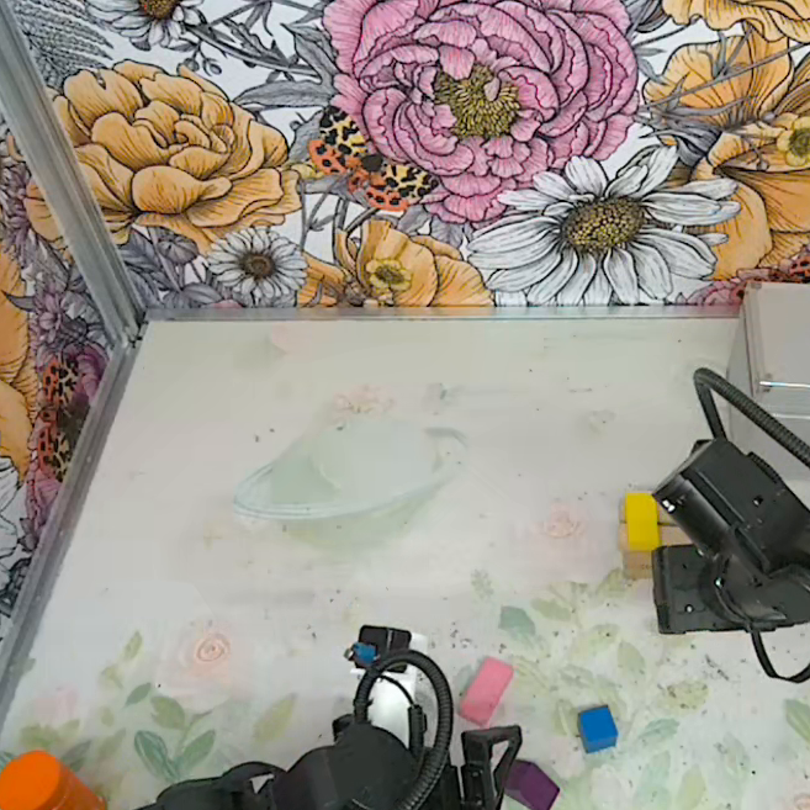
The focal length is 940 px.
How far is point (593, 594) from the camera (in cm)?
98.3
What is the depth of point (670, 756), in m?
0.874
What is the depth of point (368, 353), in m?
1.208
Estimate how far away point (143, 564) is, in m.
1.008
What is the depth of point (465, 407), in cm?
114.3
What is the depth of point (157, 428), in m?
1.120
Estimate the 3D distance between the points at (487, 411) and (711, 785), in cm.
49.3
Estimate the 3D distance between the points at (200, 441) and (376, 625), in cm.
52.5
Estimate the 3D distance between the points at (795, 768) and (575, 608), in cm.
25.7
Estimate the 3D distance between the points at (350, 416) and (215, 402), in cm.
16.7
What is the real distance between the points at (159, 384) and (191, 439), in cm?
11.5
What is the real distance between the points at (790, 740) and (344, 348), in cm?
70.4
